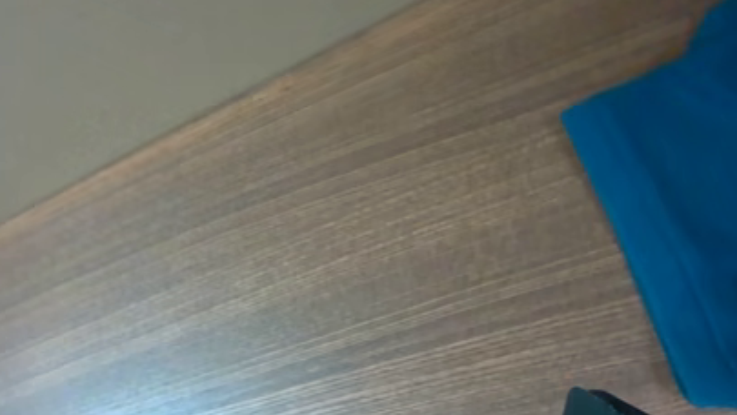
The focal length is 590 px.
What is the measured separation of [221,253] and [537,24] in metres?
0.259

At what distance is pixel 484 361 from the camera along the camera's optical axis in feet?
1.038

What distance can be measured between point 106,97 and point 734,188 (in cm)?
39.3

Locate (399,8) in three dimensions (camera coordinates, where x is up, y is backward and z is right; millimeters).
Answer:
(145, -433, 21)

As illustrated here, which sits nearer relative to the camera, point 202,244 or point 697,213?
point 697,213

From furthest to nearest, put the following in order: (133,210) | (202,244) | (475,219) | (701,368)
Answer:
(133,210)
(202,244)
(475,219)
(701,368)

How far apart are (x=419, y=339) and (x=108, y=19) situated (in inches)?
10.93

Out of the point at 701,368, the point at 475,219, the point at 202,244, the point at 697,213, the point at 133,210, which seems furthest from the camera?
the point at 133,210

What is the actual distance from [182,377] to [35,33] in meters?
0.243

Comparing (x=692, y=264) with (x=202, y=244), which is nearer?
(x=692, y=264)

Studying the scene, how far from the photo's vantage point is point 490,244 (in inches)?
13.45

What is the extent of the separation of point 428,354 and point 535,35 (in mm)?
211

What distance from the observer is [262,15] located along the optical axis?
0.400m

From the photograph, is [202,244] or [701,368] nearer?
[701,368]

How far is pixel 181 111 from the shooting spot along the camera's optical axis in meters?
0.458

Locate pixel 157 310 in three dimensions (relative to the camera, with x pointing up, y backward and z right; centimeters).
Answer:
(-7.3, -40.5, -15.0)

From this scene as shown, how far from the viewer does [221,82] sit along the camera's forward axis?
443 mm

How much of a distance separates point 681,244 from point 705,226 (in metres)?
0.014

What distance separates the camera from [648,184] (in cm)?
31.8

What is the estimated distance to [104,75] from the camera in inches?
15.77

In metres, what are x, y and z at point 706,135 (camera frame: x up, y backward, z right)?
(0.036, -0.315, 0.166)

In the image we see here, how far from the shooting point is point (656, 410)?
0.283 m

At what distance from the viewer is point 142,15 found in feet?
1.209
